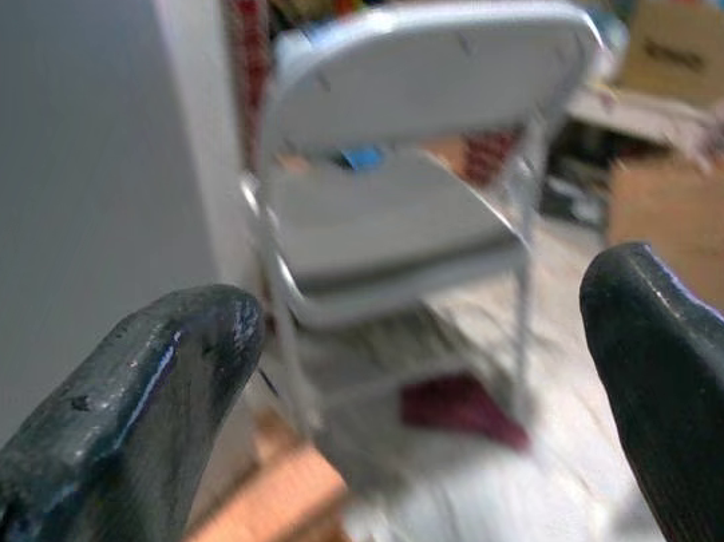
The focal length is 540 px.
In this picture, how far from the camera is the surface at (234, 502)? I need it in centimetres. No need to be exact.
Somewhere near 74 cm.
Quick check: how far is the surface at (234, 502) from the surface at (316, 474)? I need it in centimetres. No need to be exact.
approx 12 cm
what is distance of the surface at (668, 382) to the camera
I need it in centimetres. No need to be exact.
Somewhere near 7 cm.
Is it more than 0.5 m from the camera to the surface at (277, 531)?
yes
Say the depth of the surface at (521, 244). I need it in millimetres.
Somewhere near 847 mm.
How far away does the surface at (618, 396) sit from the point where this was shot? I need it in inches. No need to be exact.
It's roughly 3 in from the lens.
